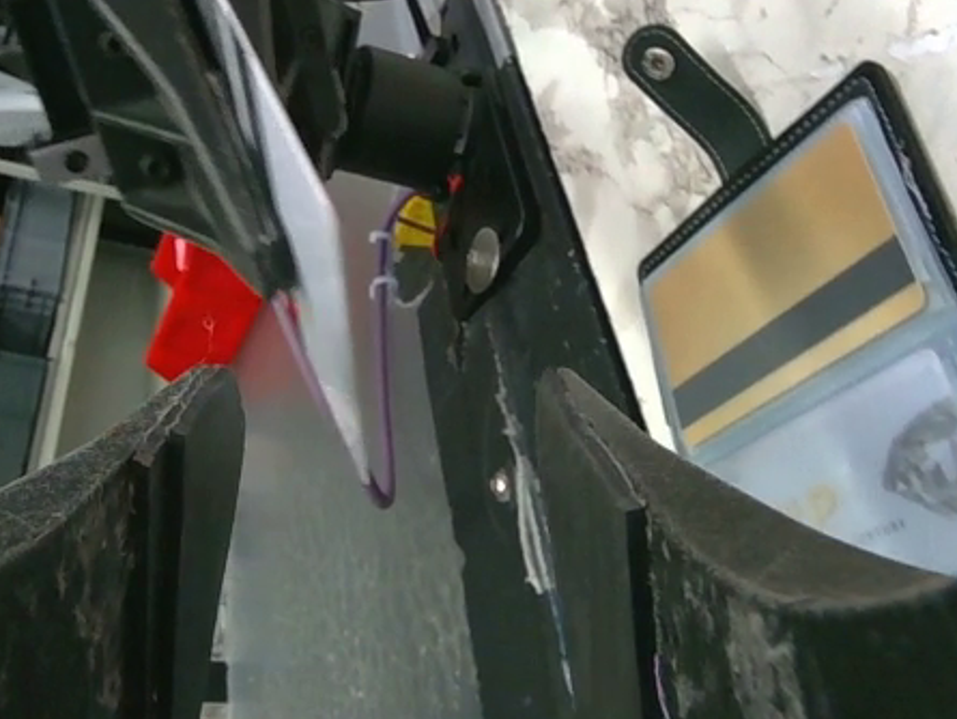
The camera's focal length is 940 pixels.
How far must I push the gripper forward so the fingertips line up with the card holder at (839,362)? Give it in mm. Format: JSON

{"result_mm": 42}

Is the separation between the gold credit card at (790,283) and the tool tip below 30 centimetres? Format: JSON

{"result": true}

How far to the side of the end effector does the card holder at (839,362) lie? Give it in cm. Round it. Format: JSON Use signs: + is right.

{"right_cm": 11}

